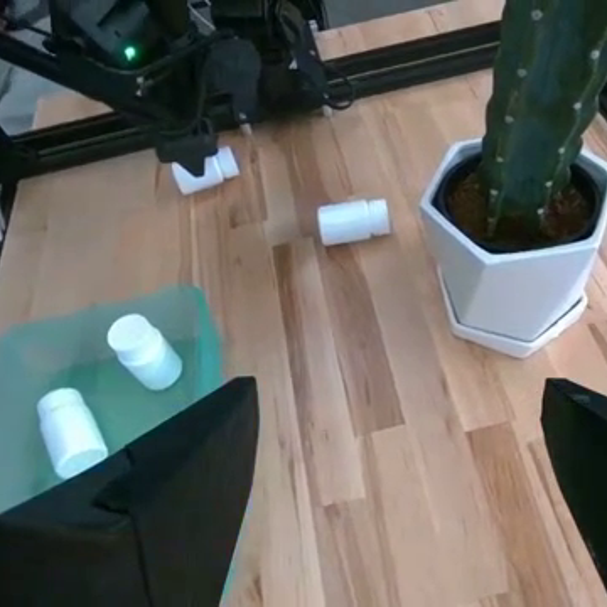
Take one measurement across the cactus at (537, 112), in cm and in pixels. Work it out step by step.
Physical size ~ 5.9 cm
Endpoints: (489, 104), (588, 121)
Size in pixels = sqrt((588 - 489)**2 + (121 - 104)**2) = 100 px
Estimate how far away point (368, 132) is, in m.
0.674
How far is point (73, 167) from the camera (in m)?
0.710
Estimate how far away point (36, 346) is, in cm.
48.7
